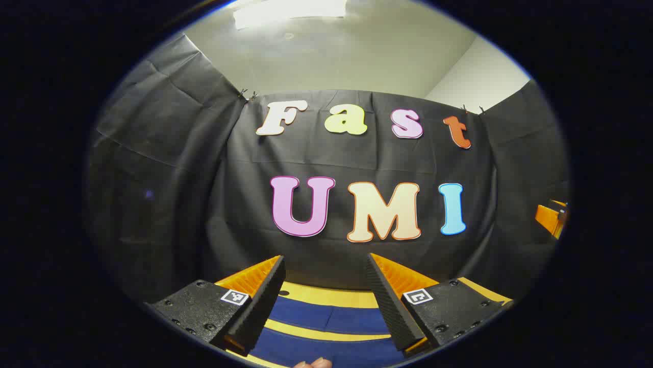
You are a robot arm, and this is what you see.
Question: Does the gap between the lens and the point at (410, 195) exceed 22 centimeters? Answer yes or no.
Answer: Yes

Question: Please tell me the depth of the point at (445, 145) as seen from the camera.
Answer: Around 49.1 centimeters.

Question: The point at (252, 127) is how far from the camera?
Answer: It's about 60.2 centimeters away.

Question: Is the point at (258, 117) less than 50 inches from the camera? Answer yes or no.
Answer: Yes

